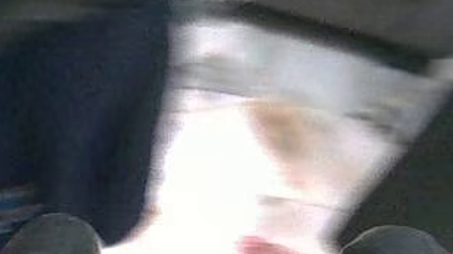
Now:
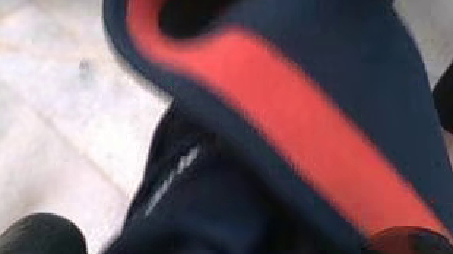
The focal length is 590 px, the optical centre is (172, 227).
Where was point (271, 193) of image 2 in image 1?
moved
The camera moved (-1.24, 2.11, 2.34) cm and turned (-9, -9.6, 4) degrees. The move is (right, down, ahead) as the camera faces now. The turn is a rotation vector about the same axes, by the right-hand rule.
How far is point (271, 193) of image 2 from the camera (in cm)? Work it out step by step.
In image 1: it moved, so can't triangulate
Depth ~ 11.1 cm
